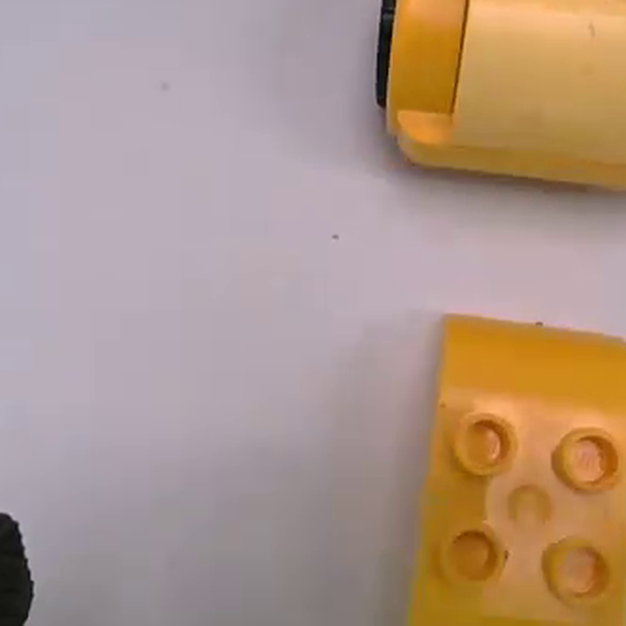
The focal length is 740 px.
Input: Viewing this photo on a small screen that starts at the top and scrolls down, which of the paler yellow block at column 560, row 29 or the studded yellow block at column 527, row 500 comes into view first?
Output: the paler yellow block
Input: With y measured upward from the image's bottom edge, which of the paler yellow block at column 560, row 29 or the studded yellow block at column 527, row 500 comes first when sorting by y descending?
Output: the paler yellow block
